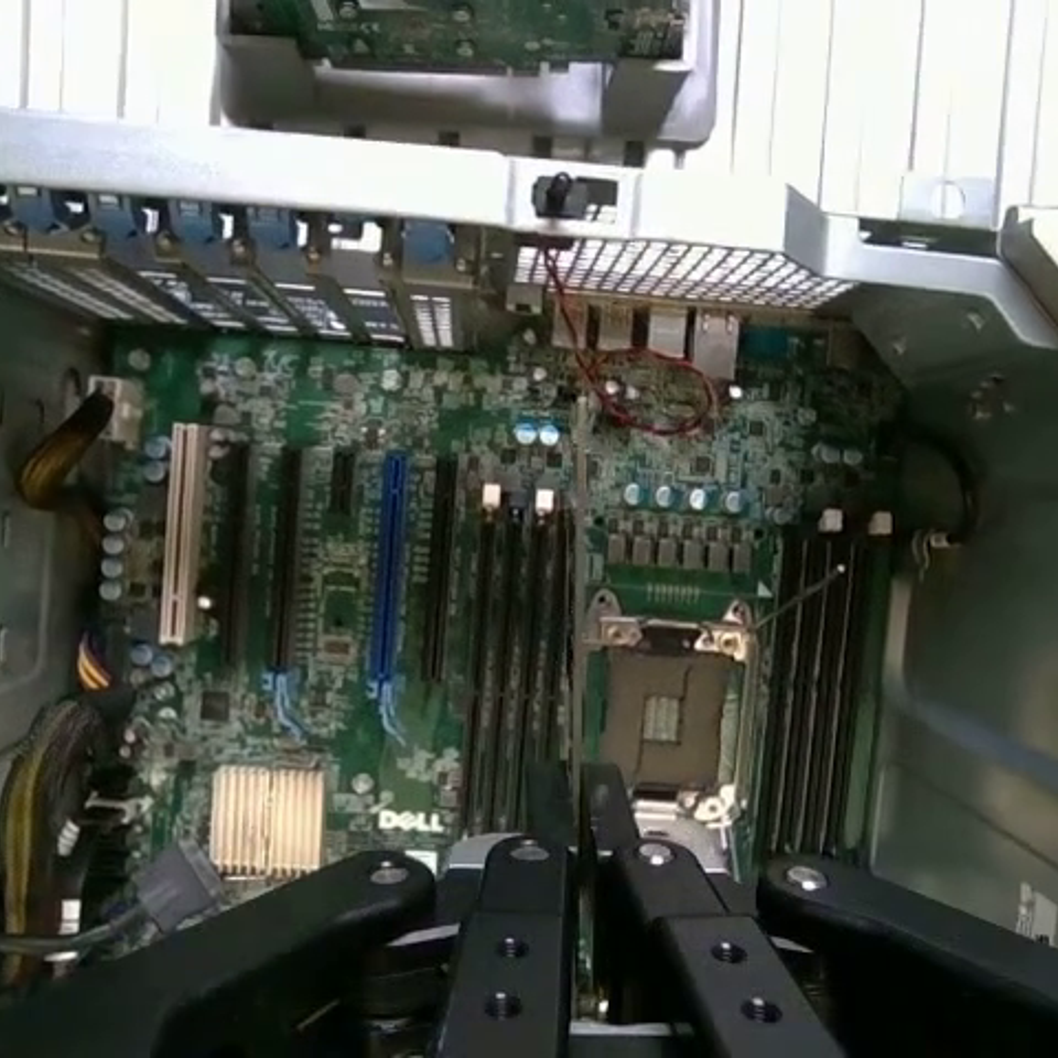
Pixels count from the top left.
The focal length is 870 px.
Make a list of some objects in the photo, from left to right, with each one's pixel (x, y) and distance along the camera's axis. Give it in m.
- black cable bundle: [42, 477]; 0.279 m
- green circuit board: [393, 545]; 0.347 m
- black RAM module: [477, 763]; 0.353 m
- black cable bundle: [948, 452]; 0.323 m

